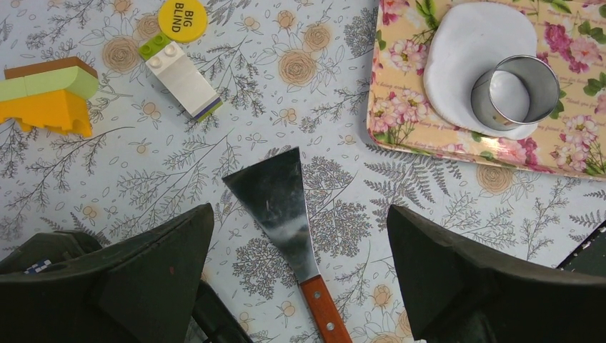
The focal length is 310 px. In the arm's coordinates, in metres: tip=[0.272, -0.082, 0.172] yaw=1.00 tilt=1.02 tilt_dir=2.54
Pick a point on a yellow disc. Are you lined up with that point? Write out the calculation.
Yellow disc: at (188, 30)
Going straight down, the gripper lands at: (295, 216)
Error right in the picture ~ -0.113 m
Error up in the picture ~ 0.193 m
Picture right, in the arm's axes = (cos(yaw), sin(yaw)) = (cos(1.00), sin(1.00)) = (0.540, 0.841)
Picture up, in the arm's axes = (-sin(yaw), cos(yaw)) = (-0.841, 0.540)
Move = error right * picture right + error up * picture up = -0.113 * (0.540, 0.841) + 0.193 * (-0.841, 0.540) = (-0.223, 0.009) m
New position = tip + move = (0.272, -0.082) + (-0.223, 0.009) = (0.049, -0.073) m
Length of the move = sqrt((-0.223)**2 + 0.009**2) = 0.223 m
Lined up (within 0.02 m)? 0.223 >= 0.02, so no
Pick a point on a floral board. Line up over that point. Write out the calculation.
Floral board: at (560, 150)
Going straight down, the gripper lands at: (295, 216)
Error right in the picture ~ 0.285 m
Error up in the picture ~ 0.071 m
Picture right, in the arm's axes = (cos(yaw), sin(yaw)) = (cos(1.00), sin(1.00)) = (0.540, 0.841)
Picture up, in the arm's axes = (-sin(yaw), cos(yaw)) = (-0.841, 0.540)
Move = error right * picture right + error up * picture up = 0.285 * (0.540, 0.841) + 0.071 * (-0.841, 0.540) = (0.094, 0.278) m
New position = tip + move = (0.272, -0.082) + (0.094, 0.278) = (0.366, 0.196) m
Length of the move = sqrt(0.094**2 + 0.278**2) = 0.293 m
Lined up to begin with (within 0.02 m)? 0.293 >= 0.02, so no
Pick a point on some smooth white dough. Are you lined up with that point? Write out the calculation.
Smooth white dough: at (484, 32)
Going straight down, the gripper lands at: (295, 216)
Error right in the picture ~ 0.200 m
Error up in the picture ~ 0.194 m
Picture right, in the arm's axes = (cos(yaw), sin(yaw)) = (cos(1.00), sin(1.00)) = (0.540, 0.841)
Picture up, in the arm's axes = (-sin(yaw), cos(yaw)) = (-0.841, 0.540)
Move = error right * picture right + error up * picture up = 0.200 * (0.540, 0.841) + 0.194 * (-0.841, 0.540) = (-0.055, 0.273) m
New position = tip + move = (0.272, -0.082) + (-0.055, 0.273) = (0.217, 0.191) m
Length of the move = sqrt((-0.055)**2 + 0.273**2) = 0.278 m
Lined up (within 0.02 m)? 0.278 >= 0.02, so no
